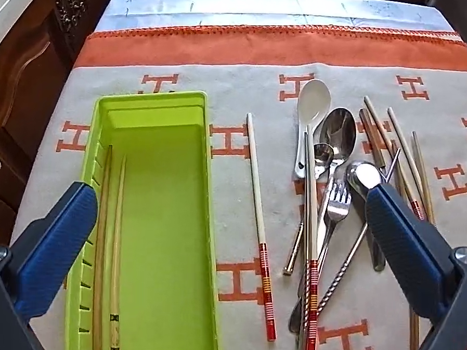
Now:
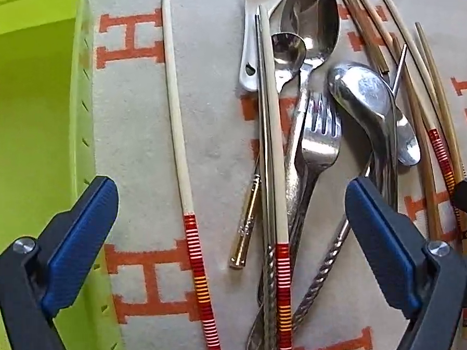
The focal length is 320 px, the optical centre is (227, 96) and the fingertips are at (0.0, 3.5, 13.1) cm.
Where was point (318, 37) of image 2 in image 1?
[341, 147]
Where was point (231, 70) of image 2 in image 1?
[289, 165]
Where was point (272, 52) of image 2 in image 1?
[313, 155]
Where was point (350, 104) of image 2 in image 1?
[359, 186]
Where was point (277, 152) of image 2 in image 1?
[314, 212]
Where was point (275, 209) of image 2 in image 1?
[311, 243]
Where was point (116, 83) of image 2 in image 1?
[220, 169]
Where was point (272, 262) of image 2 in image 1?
[307, 270]
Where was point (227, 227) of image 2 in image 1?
[283, 252]
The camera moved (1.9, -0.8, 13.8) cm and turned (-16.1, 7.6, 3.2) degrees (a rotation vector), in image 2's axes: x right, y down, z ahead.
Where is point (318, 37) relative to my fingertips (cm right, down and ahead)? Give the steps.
Same point in image 1: (341, 147)
Lens distortion: too large to triangulate
Estimated depth: about 19.7 cm
Right of the camera: about 5.8 cm
Down from the camera: about -3.8 cm
From the fingertips = (right, down, depth) - fingertips = (5.8, -3.8, 19.7) - (0.0, 3.5, 13.1) = (5.8, -7.3, 6.6) cm
Is that point where the fingertips would close? no
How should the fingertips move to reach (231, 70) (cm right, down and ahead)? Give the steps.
Same point in image 1: (289, 165)
Lens distortion: too large to triangulate
Estimated depth: about 19.6 cm
Right of the camera = (x - centre x) * depth / focal length = (231 - 227) * 19.6 / 320 = 0.2 cm
Down from the camera = (y - centre y) * depth / focal length = (70 - 96) * 19.6 / 320 = -1.6 cm
From the fingertips = (right, down, depth) - fingertips = (0.2, -1.6, 19.6) - (0.0, 3.5, 13.1) = (0.2, -5.1, 6.5) cm
Is that point where the fingertips would close? no
